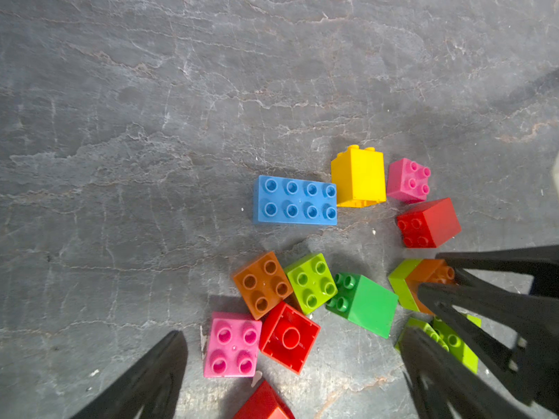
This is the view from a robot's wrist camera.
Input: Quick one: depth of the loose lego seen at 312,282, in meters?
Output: About 0.171 meters
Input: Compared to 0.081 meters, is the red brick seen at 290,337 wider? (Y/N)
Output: N
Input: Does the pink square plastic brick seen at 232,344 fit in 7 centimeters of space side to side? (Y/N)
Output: Y
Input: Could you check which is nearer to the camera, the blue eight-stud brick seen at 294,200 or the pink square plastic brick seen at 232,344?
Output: The pink square plastic brick
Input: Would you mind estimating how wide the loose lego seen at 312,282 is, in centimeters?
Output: About 3.1 centimeters
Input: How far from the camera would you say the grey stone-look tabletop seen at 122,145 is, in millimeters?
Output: About 156 millimeters
